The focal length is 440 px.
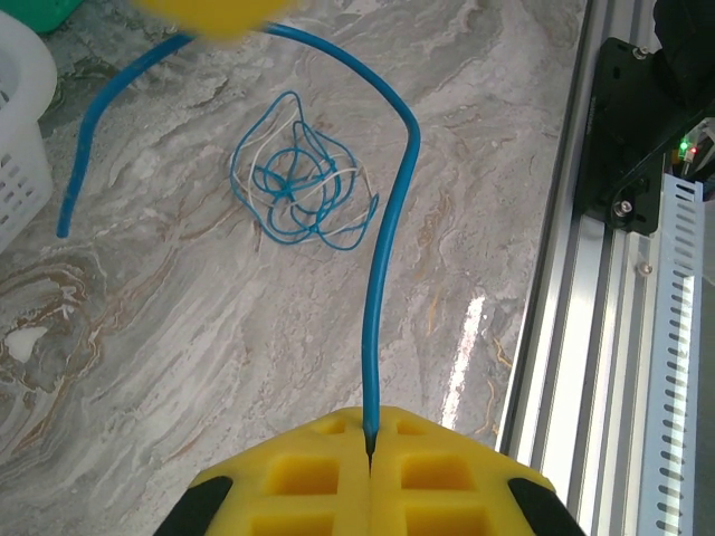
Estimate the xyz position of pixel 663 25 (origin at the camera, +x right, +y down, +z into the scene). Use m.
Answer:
(0.206, -0.167, 0.297)

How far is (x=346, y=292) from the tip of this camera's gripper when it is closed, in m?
0.20

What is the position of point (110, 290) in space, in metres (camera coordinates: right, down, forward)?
(-0.157, 0.014, 0.269)

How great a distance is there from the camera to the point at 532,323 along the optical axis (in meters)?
0.32

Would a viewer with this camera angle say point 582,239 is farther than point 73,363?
Yes

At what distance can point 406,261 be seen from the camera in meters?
0.31

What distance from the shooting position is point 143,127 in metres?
0.31

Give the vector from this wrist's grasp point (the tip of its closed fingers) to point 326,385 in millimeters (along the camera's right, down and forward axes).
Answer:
(-24, 38, 182)

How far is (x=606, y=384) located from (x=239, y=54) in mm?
372

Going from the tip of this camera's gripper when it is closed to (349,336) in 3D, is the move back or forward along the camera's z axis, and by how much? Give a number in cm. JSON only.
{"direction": "forward", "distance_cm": 19.4}

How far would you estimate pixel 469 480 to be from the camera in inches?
2.56

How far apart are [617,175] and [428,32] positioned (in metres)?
0.20

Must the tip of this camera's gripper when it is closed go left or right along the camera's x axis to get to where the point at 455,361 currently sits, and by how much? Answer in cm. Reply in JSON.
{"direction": "right", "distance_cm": 6.1}

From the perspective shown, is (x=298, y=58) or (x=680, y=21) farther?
(x=298, y=58)

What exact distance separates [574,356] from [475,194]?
0.14m

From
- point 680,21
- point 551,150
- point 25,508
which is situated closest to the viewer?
point 25,508

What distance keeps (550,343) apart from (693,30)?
0.727ft

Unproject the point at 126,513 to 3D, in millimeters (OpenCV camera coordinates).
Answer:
(-128, 132, 234)

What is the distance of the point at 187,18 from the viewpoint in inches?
3.07

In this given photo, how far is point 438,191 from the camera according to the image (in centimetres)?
33.6

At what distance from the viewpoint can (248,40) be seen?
35.0 centimetres

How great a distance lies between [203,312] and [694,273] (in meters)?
0.38

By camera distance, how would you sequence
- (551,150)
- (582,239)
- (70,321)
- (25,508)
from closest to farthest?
(25,508), (70,321), (582,239), (551,150)

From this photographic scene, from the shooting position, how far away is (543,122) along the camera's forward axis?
1.242 ft

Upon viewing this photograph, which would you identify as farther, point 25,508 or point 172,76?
point 172,76

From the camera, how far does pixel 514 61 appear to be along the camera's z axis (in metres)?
0.40

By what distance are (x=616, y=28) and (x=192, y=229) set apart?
1.483 feet
